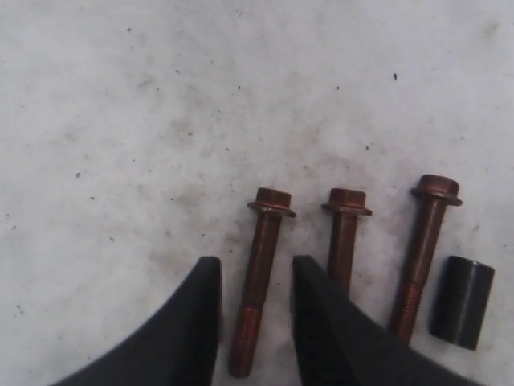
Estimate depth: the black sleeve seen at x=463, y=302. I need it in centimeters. Close to 15.8 cm.
